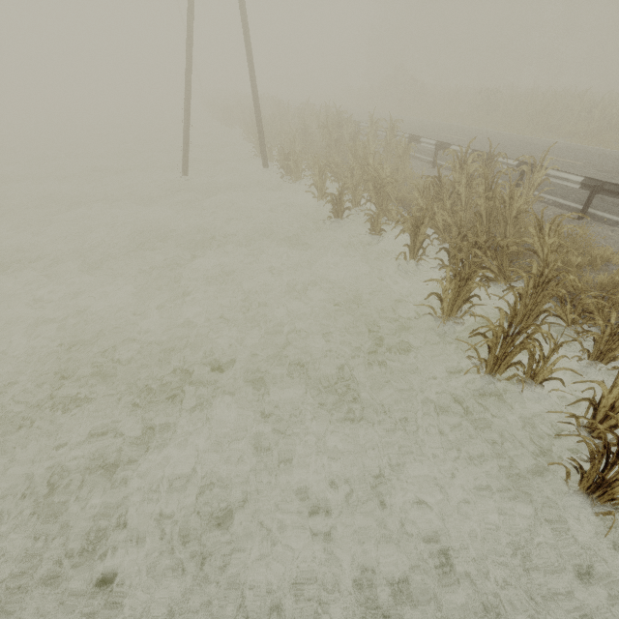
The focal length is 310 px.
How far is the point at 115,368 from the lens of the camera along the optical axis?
5.74m

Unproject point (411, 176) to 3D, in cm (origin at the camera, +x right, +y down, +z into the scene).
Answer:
(358, -467, 1087)

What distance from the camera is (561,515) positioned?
3.58m

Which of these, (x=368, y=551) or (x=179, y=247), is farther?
(x=179, y=247)

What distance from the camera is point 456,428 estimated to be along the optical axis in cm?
448

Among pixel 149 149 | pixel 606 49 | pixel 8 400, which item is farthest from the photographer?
pixel 606 49

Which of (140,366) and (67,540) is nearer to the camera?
(67,540)

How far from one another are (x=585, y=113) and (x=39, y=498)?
1073 inches

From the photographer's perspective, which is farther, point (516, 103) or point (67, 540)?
point (516, 103)

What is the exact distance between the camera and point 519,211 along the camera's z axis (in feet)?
21.3

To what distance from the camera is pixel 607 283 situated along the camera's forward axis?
5.58m

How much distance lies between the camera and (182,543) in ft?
11.6

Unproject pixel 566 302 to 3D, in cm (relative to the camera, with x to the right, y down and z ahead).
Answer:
(479, -14, 577)

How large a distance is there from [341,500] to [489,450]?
2142mm

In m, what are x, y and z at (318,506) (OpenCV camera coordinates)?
(0.11, 2.40, 3.77)

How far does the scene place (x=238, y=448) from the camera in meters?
4.40

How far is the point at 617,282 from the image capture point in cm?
551

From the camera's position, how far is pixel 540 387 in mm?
4984

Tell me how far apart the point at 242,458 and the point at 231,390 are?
1234 millimetres

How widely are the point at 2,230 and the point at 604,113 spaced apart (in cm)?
2707

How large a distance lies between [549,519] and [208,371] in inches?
203

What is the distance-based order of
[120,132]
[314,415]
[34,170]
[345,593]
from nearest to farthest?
[345,593], [314,415], [34,170], [120,132]
